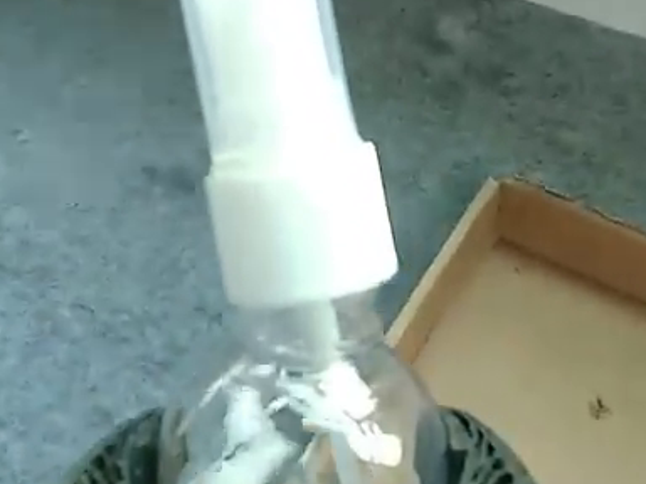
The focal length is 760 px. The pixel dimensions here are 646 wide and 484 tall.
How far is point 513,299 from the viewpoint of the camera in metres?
0.338

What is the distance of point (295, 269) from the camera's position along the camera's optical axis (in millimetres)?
102

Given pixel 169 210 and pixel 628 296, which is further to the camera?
pixel 169 210

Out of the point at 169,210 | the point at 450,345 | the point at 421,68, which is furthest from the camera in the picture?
the point at 421,68

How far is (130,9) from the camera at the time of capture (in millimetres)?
465

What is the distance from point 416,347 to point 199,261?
0.378 ft

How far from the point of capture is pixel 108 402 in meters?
0.328

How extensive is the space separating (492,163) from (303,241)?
0.296 m

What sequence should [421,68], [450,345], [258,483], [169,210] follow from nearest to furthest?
[258,483] < [450,345] < [169,210] < [421,68]

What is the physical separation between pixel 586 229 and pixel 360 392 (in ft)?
0.792

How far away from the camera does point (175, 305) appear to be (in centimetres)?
35.3

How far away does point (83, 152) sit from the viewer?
408mm

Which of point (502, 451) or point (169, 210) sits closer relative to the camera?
point (502, 451)

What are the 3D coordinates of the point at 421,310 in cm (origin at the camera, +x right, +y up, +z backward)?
(3.9, -2.7, -30.3)

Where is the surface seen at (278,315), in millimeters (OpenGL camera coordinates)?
(-6, -10, -104)

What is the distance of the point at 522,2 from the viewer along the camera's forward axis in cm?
44.1

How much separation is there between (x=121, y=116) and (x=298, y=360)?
34.4 centimetres

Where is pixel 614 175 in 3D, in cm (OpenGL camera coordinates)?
(14.2, 3.2, -37.2)

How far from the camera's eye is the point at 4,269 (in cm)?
37.2

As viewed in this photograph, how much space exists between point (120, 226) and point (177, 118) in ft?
0.238

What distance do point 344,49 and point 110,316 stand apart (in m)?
0.198

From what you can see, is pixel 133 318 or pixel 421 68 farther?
pixel 421 68

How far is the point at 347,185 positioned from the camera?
0.103 metres
